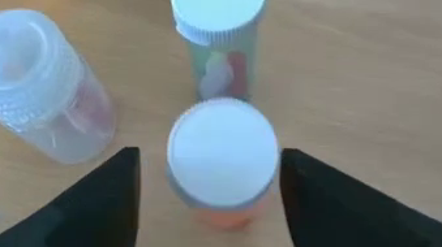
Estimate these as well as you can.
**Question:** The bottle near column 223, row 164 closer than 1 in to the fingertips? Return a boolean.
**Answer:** True

